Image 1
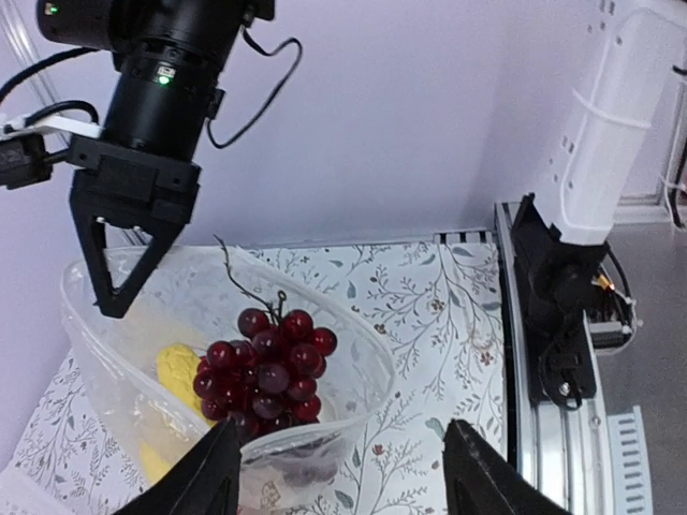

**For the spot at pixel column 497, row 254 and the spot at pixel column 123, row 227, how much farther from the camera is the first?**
284 millimetres

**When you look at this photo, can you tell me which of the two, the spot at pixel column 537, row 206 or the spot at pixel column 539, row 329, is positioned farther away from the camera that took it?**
The spot at pixel column 539, row 329

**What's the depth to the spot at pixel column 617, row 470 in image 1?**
221 millimetres

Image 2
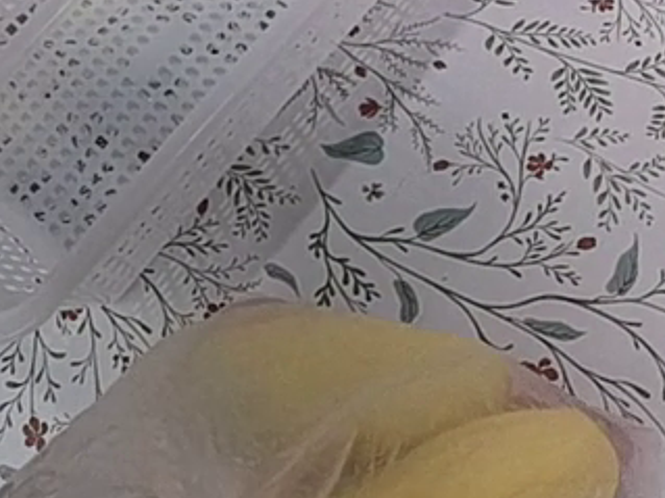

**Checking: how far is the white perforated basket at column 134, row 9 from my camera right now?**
437 millimetres

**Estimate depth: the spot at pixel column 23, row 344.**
375 millimetres

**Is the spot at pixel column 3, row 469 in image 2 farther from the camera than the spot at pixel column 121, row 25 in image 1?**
Yes

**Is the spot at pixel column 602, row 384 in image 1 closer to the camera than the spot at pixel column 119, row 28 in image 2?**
Yes

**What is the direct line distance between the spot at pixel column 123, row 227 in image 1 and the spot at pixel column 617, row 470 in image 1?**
419 millimetres

